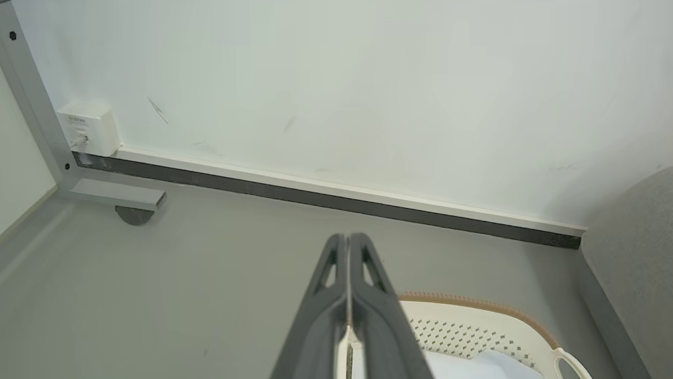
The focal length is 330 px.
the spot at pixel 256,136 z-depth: 70.5 cm.
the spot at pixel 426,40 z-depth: 56.9 cm.
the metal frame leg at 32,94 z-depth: 51.5 cm.
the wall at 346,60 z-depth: 60.0 cm.
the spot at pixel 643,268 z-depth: 49.8 cm.
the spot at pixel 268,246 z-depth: 67.7 cm.
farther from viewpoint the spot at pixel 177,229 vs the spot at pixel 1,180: The spot at pixel 177,229.
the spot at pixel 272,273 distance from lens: 62.3 cm.
